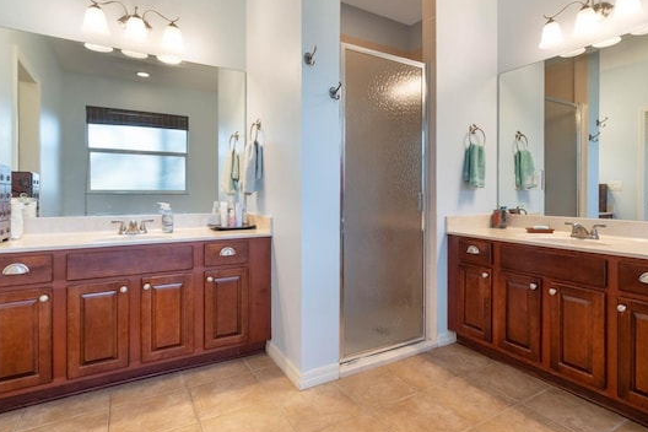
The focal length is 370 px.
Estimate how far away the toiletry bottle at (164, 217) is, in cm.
244.5
